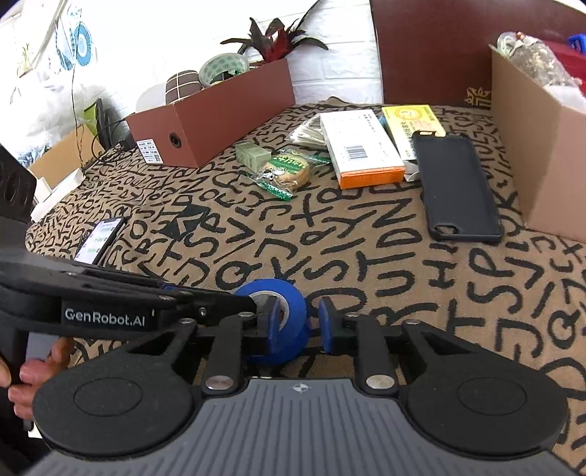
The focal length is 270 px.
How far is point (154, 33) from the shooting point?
536 mm

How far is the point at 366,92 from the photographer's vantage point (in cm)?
47.6

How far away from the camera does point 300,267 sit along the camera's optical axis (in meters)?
0.212

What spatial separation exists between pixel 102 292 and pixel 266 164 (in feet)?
0.809

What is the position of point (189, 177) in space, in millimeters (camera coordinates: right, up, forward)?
(-161, 86, 367)

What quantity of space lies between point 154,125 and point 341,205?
12.81 inches

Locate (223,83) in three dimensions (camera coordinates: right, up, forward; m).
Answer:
(-0.119, 0.238, 0.365)

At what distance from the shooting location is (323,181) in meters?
0.290

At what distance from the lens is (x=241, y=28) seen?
468 millimetres

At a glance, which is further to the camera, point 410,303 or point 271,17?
point 271,17

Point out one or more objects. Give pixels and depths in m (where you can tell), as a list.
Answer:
- smartphone (101, 240): 0.298 m
- roll (284, 324)

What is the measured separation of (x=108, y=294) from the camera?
8.0 cm

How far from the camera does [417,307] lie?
16.2 centimetres

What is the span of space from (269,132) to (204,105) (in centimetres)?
11.4

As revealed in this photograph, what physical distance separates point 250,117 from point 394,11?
1.060ft

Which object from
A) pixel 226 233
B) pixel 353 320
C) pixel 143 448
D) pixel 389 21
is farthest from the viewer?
pixel 389 21

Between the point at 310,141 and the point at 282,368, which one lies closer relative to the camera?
the point at 282,368

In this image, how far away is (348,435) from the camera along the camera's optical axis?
1.59 inches
